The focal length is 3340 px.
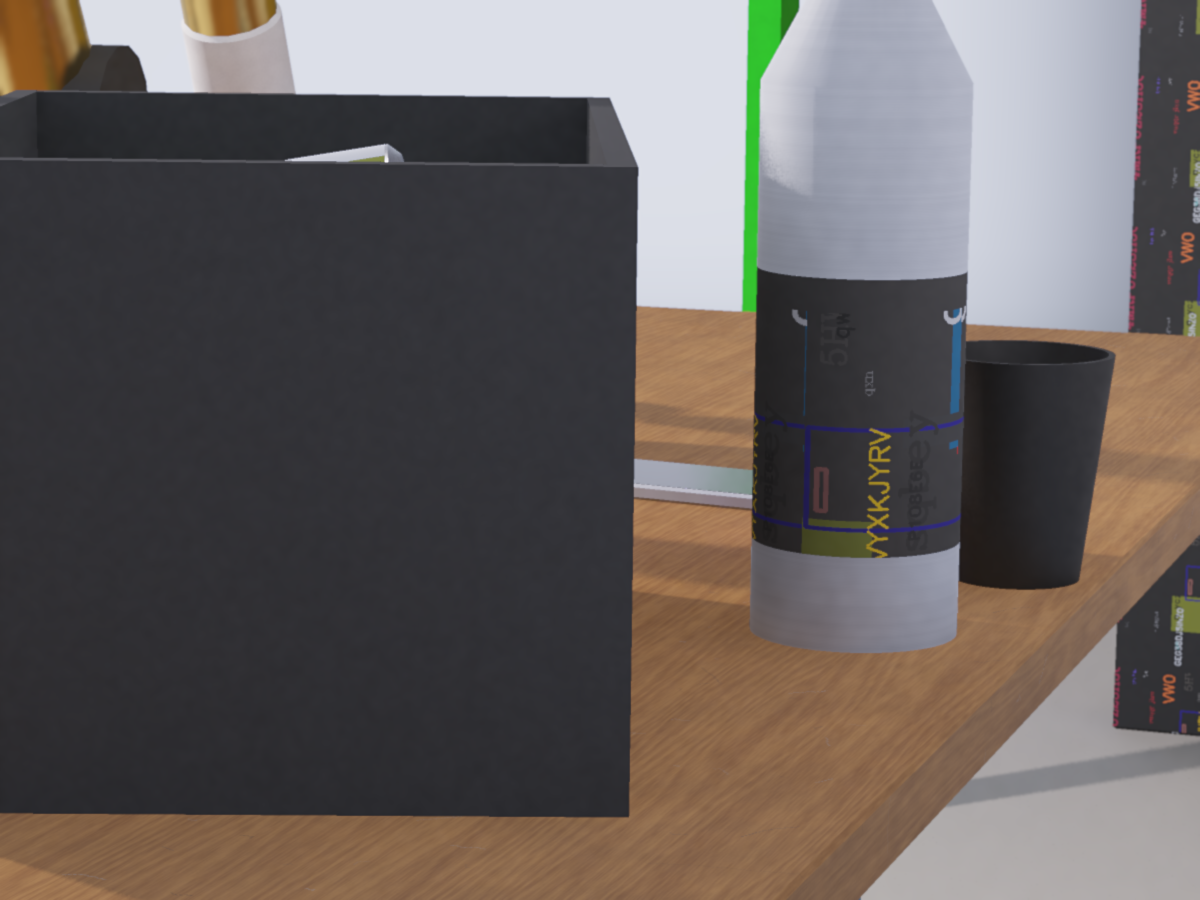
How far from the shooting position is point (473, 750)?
3.694 feet

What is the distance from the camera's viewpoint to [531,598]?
1.12m

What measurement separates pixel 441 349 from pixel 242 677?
0.13m

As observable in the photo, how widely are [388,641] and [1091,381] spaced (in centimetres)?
48.5

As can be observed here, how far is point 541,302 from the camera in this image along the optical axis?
1102 millimetres

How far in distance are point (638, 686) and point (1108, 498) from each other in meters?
0.50

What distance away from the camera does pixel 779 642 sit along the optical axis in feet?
4.58

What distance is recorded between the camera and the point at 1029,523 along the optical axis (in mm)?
1503

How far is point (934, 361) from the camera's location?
137.2 centimetres

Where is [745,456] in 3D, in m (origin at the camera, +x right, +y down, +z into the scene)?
(0.081, 0.004, 1.861)

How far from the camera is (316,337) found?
110.2cm

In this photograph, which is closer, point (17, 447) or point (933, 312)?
point (17, 447)

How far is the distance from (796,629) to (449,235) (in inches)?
13.82

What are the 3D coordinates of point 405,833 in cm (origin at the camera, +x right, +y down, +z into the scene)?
(-6.4, 12.7, 110.9)

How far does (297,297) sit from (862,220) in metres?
0.33

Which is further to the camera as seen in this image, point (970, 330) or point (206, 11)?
point (970, 330)

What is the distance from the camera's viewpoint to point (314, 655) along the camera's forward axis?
44.07 inches

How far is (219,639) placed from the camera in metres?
1.12

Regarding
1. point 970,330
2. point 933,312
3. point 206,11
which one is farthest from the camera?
point 970,330

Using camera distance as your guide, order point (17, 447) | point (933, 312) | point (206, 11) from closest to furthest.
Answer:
1. point (17, 447)
2. point (933, 312)
3. point (206, 11)

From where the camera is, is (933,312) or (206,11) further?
(206,11)

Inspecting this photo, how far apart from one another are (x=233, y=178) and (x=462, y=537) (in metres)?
0.14

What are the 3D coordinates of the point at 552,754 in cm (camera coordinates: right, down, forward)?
(-1.6, 10.3, 112.7)
